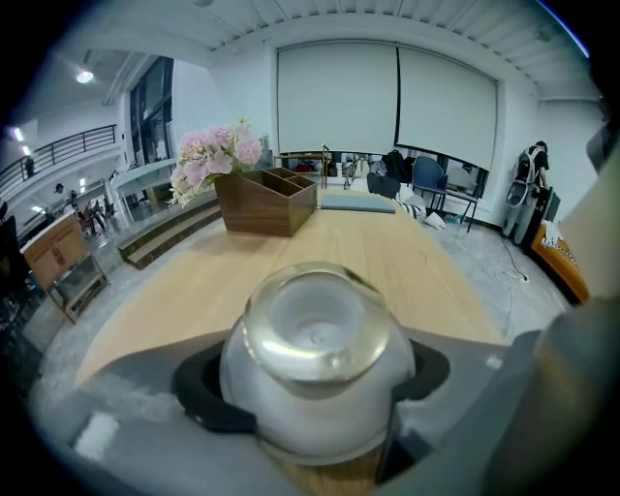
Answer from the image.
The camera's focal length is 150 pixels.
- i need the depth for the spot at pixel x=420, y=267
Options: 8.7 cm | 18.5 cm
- 18.5 cm
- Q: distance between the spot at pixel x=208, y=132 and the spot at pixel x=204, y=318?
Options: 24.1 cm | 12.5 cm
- 24.1 cm
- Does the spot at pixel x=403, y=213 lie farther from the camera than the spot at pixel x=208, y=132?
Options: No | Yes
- Yes
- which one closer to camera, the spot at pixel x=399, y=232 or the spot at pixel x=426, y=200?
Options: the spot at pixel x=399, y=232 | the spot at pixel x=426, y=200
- the spot at pixel x=399, y=232
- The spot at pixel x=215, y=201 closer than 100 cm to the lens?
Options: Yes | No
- No
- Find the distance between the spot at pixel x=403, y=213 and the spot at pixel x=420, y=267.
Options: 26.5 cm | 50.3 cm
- 26.5 cm
